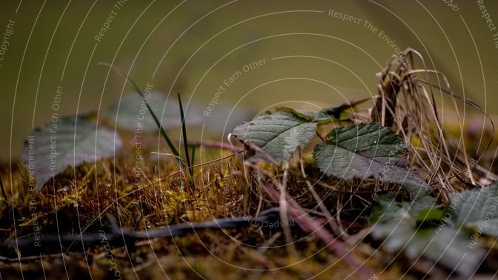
How long is the green grass blade near column 184, row 134 from one end to the other?
41 millimetres.
Figure out the length of the clump of dry grass near column 425, row 121.
77 millimetres.
